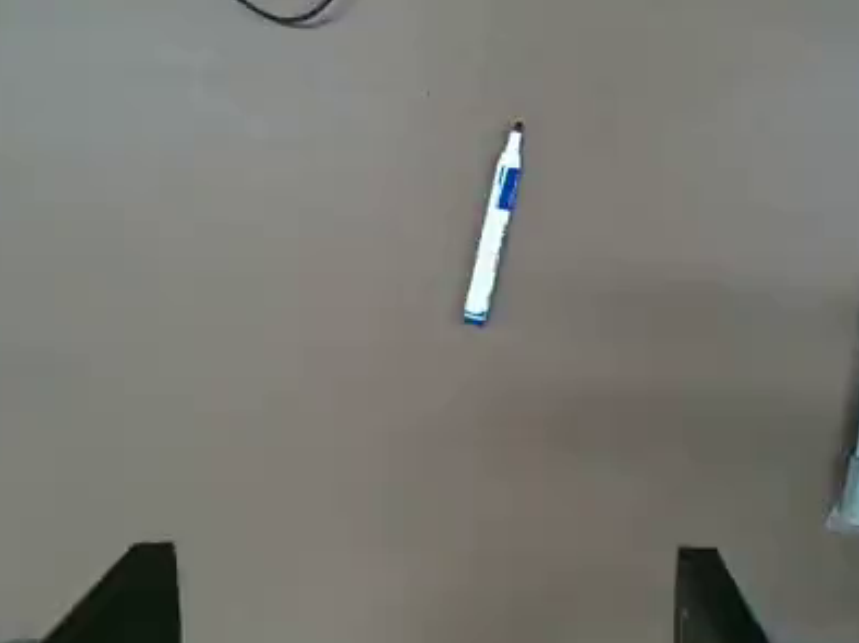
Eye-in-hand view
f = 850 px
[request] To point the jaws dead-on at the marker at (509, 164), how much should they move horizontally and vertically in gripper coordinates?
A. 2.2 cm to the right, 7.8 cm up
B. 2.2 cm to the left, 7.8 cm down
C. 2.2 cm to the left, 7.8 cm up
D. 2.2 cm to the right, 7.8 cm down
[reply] A
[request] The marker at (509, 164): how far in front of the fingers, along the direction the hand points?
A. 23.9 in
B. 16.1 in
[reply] B
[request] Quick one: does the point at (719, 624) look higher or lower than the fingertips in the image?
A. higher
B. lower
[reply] B
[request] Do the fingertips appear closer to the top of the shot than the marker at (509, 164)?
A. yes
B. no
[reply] B
